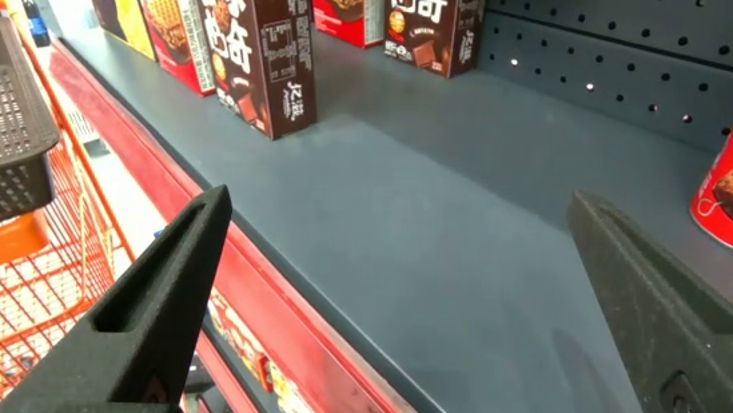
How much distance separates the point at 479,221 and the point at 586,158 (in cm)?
12.1

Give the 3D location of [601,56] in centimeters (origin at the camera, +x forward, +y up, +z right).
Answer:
(42.3, 14.6, 22.9)

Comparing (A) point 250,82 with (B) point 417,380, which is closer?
(B) point 417,380

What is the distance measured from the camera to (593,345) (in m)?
0.218

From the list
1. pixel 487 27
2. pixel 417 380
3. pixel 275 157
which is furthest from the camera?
pixel 487 27

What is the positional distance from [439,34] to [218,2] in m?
0.235

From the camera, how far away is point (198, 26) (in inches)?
16.59

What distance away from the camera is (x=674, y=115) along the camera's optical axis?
1.266 ft

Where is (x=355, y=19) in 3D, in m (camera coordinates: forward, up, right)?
(0.566, 0.241, -0.013)

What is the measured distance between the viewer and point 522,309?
237 mm

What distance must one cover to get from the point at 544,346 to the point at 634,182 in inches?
6.65

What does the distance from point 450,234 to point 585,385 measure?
0.378 feet

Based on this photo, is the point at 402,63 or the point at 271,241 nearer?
the point at 271,241

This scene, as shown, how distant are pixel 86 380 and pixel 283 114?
0.337m

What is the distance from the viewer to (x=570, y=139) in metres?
0.363

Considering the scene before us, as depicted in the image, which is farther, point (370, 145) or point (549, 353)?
point (370, 145)

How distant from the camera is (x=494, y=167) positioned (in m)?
0.337

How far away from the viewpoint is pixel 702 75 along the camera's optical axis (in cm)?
36.4

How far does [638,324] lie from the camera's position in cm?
9.2

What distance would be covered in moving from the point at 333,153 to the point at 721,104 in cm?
32.7

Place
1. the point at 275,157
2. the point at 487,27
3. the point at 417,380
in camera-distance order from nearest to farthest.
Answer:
1. the point at 417,380
2. the point at 275,157
3. the point at 487,27

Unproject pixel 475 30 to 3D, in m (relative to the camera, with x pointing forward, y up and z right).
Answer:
(0.491, 0.198, 0.123)

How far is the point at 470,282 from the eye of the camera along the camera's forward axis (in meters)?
0.252
